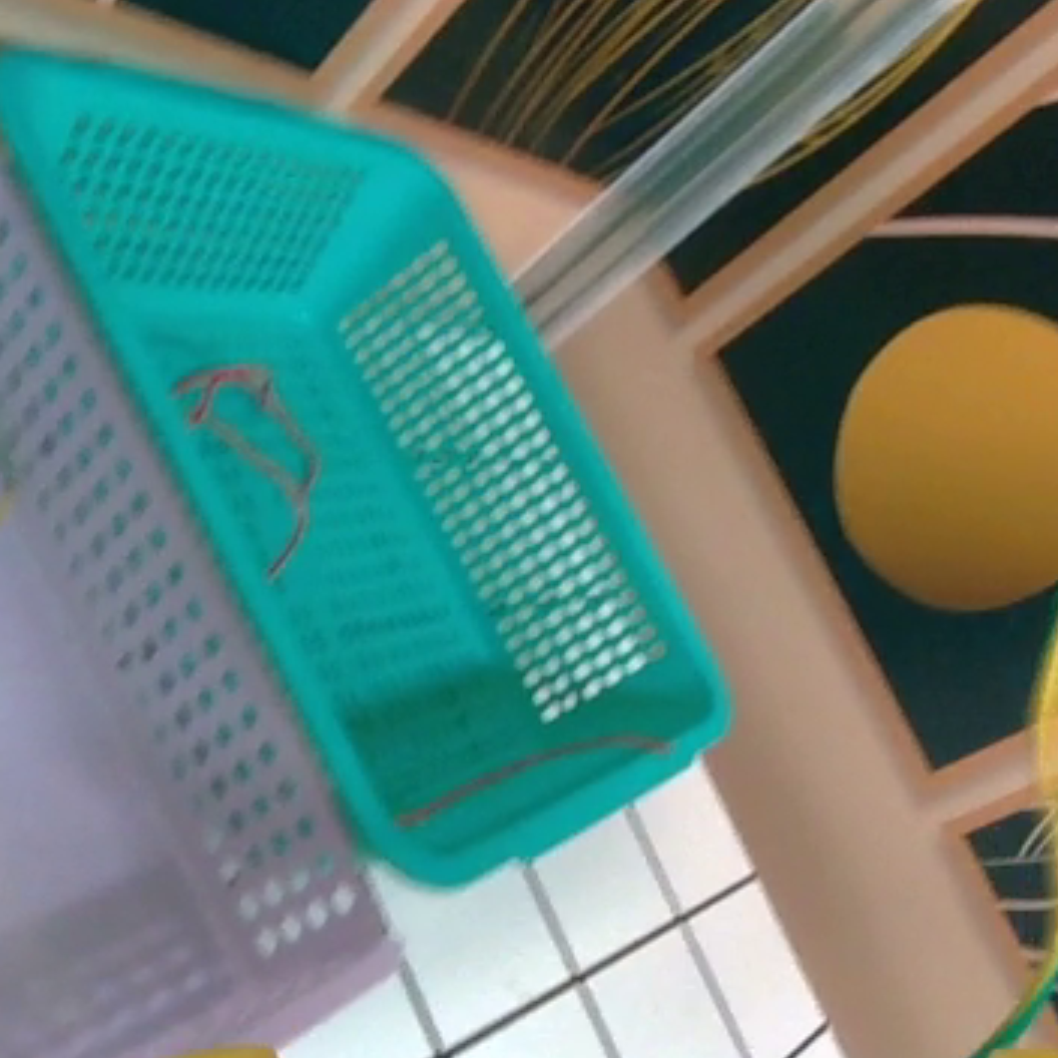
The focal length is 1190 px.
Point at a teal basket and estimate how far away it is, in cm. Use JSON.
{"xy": [473, 620], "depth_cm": 64.1}
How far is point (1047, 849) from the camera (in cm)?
70.8
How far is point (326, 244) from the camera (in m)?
0.63
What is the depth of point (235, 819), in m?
0.44
